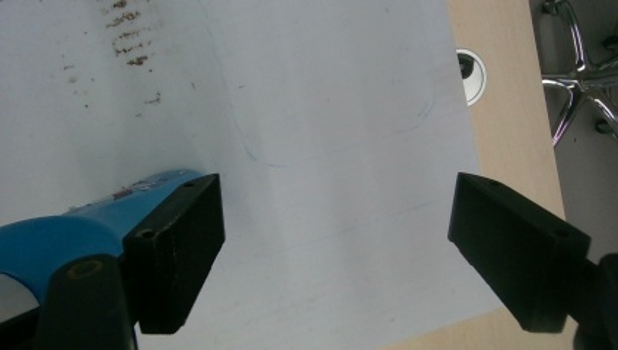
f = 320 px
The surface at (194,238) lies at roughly 0.082 meters from the camera.
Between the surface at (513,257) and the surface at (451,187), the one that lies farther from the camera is the surface at (451,187).
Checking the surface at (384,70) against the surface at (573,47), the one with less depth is the surface at (384,70).
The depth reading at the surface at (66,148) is 0.258 meters.
